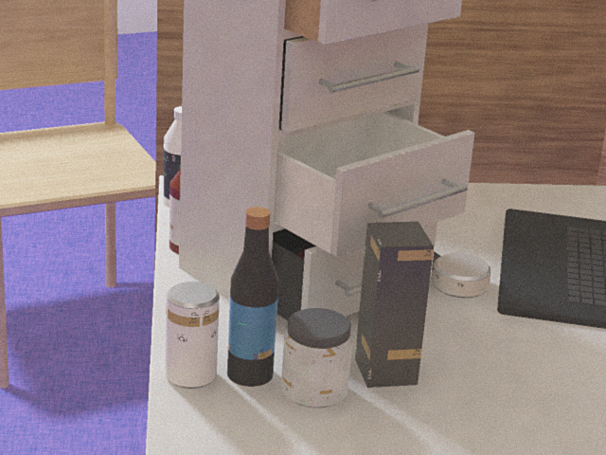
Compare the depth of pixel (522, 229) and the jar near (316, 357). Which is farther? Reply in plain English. It's pixel (522, 229).
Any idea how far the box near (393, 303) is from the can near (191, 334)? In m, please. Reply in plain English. Best guess: 0.25m.
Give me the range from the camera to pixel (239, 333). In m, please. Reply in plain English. I'd say 1.59m.
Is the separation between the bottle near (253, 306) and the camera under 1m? No.
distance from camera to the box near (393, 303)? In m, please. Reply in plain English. It's about 1.58m away.
